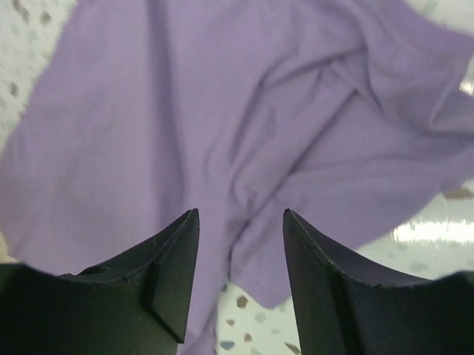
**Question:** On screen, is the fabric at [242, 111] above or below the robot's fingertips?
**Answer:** In the frame, the fabric at [242, 111] is above the robot's fingertips.

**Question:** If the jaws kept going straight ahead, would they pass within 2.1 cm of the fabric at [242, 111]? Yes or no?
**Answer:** No.

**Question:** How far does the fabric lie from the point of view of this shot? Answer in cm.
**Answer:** It's 28.5 cm away.

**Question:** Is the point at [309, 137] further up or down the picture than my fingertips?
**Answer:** In the picture, the point at [309, 137] appears further up.

